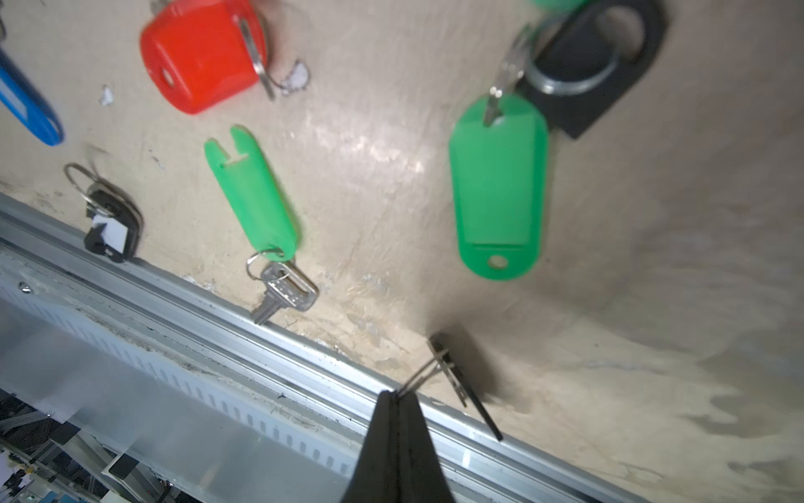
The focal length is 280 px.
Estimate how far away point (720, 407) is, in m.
0.091
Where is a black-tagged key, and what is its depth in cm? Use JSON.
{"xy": [584, 76], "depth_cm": 5.5}
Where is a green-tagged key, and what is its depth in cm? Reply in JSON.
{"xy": [498, 142], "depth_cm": 6.6}
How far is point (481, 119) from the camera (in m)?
0.065
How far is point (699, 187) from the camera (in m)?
0.063
